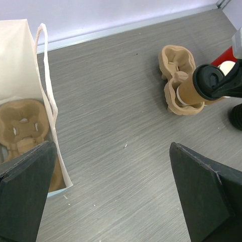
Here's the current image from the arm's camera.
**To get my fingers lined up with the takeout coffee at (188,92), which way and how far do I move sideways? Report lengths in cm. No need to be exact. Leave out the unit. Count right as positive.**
18

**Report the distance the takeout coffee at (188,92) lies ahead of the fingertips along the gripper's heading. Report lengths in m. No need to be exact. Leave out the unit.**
0.28

